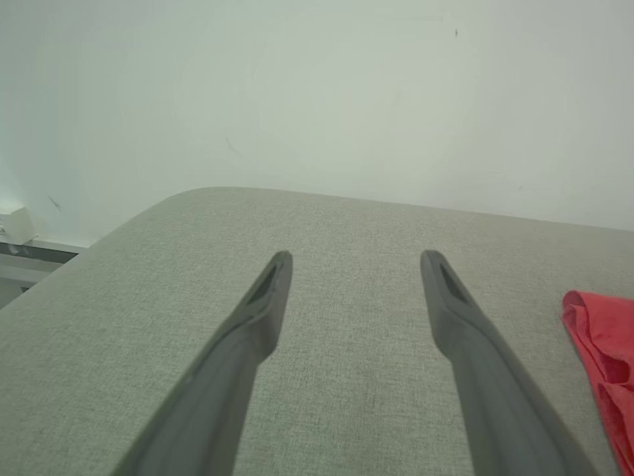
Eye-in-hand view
depth of the surface at (x=124, y=142)
(in millimetres) Roughly is fine.
Answer: Roughly 707 mm
Depth comparison between the surface at (x=86, y=276) and the surface at (x=543, y=190): which is farther?
Answer: The surface at (x=543, y=190)
I want to know how far the surface at (x=32, y=225) is from the camera. (in millimetres) Roughly is fine.
Answer: Roughly 856 mm
please estimate depth for the surface at (x=183, y=170)
(in millimetres) Roughly is fine.
Answer: Roughly 712 mm
Under 400 mm from the camera, the surface at (x=568, y=148)? Write 1 for yes and 0 for no.
Answer: 0
Where along the depth axis is the surface at (x=356, y=440), counting from the camera in millimetres? Roughly is fine.
Answer: Roughly 179 mm
How distant is the surface at (x=183, y=170) from the surface at (x=124, y=142) in millimetres? Roughly is fine.
Answer: Roughly 130 mm
